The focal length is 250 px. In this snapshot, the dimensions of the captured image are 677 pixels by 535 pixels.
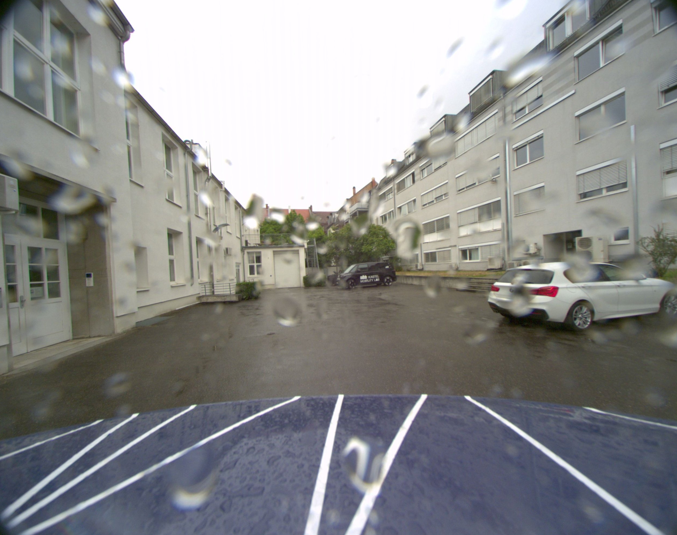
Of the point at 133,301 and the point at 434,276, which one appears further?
the point at 434,276

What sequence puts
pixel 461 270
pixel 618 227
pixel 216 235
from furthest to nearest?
pixel 461 270
pixel 216 235
pixel 618 227

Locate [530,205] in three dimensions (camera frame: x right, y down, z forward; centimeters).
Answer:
(1195, -383, 1524)

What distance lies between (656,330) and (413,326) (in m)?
5.04

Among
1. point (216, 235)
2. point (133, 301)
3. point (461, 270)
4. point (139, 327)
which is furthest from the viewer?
point (461, 270)

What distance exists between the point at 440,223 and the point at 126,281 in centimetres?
2690

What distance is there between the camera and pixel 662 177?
394 inches

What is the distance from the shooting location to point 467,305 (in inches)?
369

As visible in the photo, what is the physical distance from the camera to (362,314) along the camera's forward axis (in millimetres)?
8681

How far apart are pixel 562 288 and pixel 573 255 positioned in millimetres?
13388

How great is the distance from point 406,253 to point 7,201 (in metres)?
29.1

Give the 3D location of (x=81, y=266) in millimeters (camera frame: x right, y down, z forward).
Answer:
(-6267, -16, 6093)

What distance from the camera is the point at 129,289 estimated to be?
23.0ft

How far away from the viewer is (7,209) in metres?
3.84

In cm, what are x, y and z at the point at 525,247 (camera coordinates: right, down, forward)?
(1164, -124, 1515)

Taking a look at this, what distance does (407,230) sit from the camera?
2945 cm

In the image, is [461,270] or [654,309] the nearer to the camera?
[654,309]

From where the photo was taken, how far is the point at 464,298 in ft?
36.3

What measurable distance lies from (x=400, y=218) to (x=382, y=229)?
267 centimetres

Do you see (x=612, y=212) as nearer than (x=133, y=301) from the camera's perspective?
No

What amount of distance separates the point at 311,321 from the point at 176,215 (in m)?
8.19

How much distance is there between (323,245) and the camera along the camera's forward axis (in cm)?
3536

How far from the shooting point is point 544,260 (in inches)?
571
